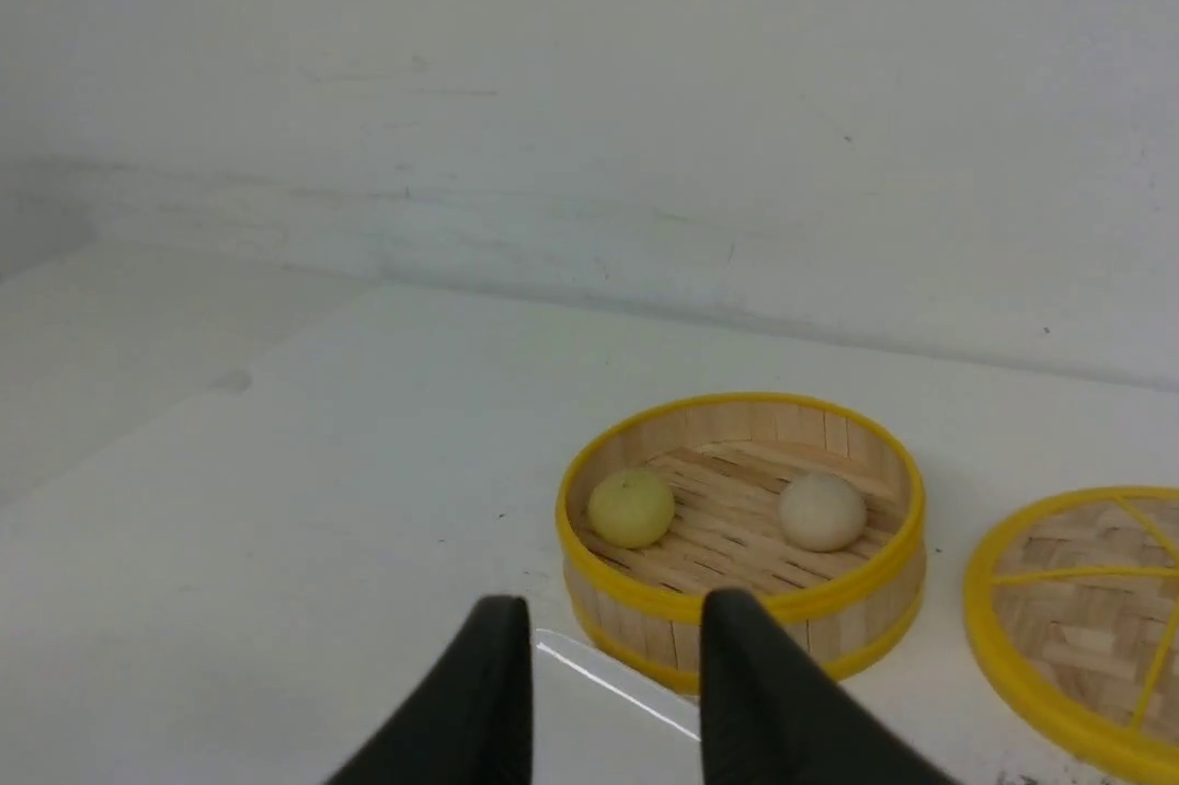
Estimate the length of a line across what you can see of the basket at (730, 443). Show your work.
Real size ≈ 20.3 cm
Opposite edges: (564, 558), (922, 521)
Apparent size = √((922 − 564)² + (558 − 521)²) = 360 px
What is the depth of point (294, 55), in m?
1.089
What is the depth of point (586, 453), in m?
0.666
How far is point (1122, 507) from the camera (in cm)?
58.9
